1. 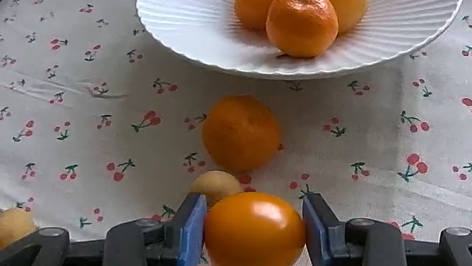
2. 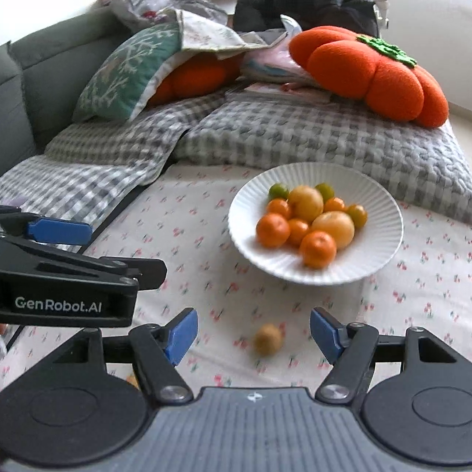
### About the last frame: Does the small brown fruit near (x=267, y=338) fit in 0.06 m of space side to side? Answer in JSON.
{"answer": true}

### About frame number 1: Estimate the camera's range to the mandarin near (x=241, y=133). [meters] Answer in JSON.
{"answer_m": 0.206}

